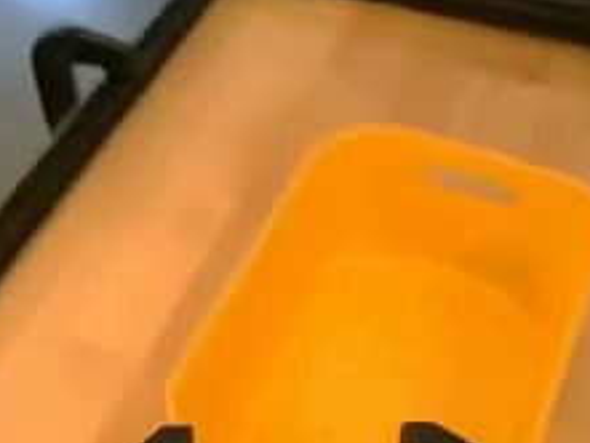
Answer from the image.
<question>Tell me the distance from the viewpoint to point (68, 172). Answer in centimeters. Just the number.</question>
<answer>51.8</answer>
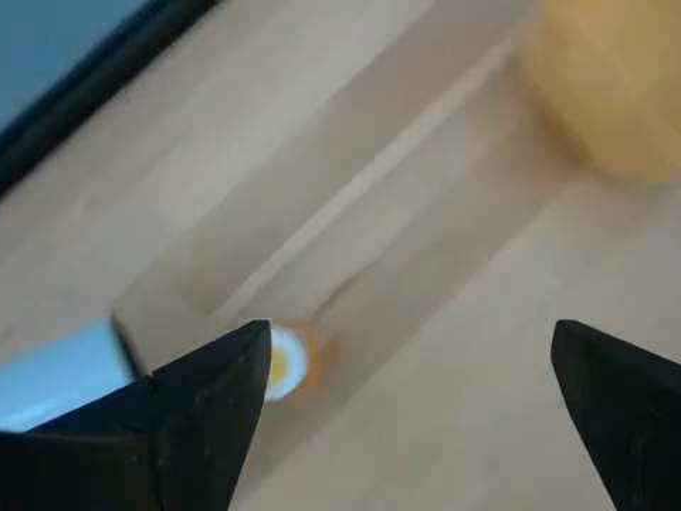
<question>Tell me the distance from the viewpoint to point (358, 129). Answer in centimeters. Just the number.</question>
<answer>29.0</answer>
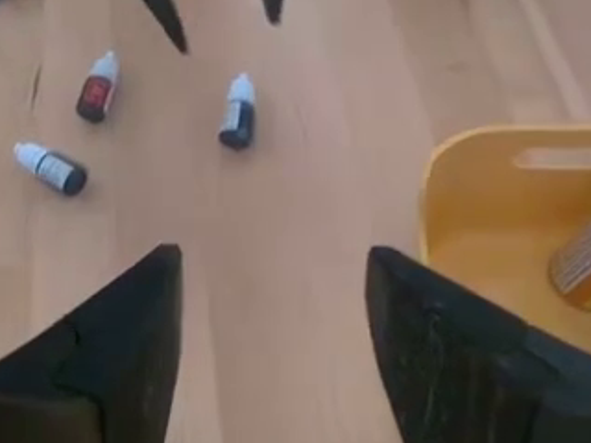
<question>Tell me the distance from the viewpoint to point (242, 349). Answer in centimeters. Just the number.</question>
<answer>30.0</answer>
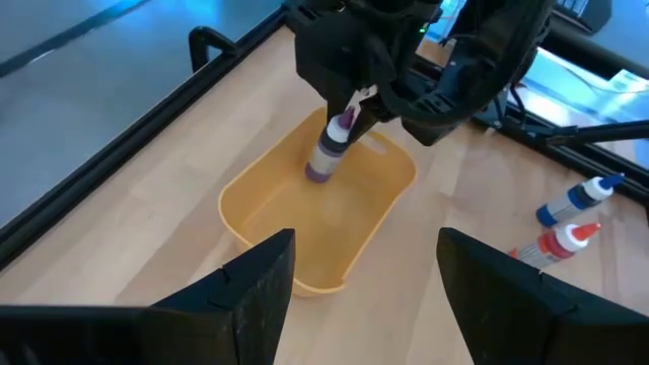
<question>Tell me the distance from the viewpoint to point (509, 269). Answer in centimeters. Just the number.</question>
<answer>7.4</answer>
